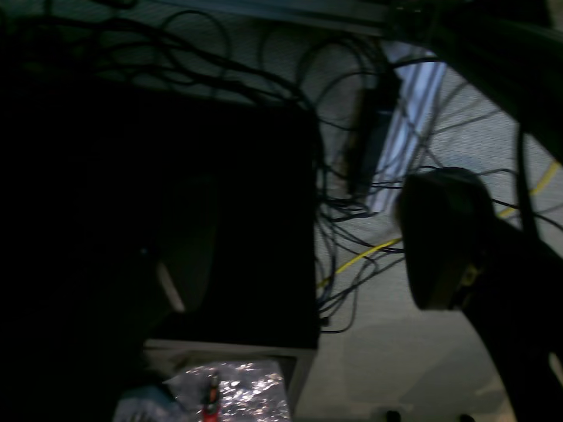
Operator: Compute the depth of point (379, 74) in camera coordinates. Report lengths in centimeters. Leave out the unit.
Robot: 59.9
Operator: Give the range difference of point (186, 54) relative to point (167, 351). Report lengths in centimeters. Leave out the unit.
Robot: 33.9
Operator: How much is the distance from point (366, 76) to point (379, 74)? Report lengths in centimeters. Leave out the unit.
Robot: 2.5
